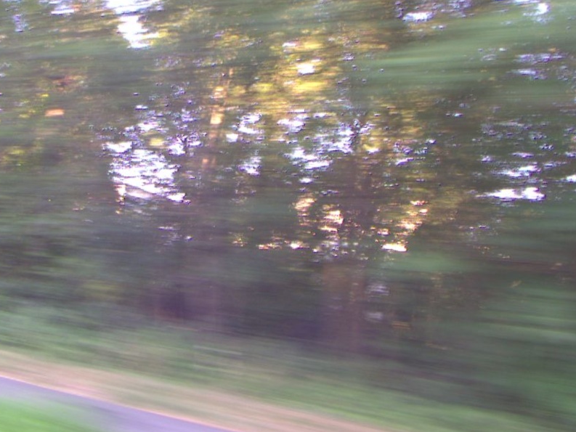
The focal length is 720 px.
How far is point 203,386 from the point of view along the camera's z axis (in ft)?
30.5

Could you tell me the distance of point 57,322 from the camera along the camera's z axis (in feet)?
40.2

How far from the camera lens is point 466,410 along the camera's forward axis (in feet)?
30.0

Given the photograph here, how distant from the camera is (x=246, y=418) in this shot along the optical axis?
8.11 meters

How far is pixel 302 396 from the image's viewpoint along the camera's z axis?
9.25m

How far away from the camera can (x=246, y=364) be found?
10.4 meters

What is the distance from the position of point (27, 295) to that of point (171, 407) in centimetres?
791

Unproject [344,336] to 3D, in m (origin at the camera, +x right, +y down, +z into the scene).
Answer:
(0.96, 2.05, 12.83)

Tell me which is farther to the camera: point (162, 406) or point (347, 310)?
point (347, 310)

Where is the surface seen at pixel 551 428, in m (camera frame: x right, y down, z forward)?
(2.90, 2.30, 8.46)

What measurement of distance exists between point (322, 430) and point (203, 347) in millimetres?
3748

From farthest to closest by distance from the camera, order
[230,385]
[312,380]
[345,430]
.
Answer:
[312,380] → [230,385] → [345,430]

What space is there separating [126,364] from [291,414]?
9.96 feet

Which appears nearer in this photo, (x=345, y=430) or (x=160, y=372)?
(x=345, y=430)

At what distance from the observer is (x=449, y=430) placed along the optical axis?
8.37 metres

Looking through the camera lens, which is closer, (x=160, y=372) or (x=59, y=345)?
(x=160, y=372)

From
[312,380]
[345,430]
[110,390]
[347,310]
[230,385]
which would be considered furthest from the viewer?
[347,310]

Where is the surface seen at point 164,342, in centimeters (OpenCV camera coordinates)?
(-176, 173, 997)

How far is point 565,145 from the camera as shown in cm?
836

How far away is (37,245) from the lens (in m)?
19.2

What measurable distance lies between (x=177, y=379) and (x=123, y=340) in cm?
162

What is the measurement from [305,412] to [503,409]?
2.38 meters

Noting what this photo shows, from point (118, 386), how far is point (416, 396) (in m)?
3.79
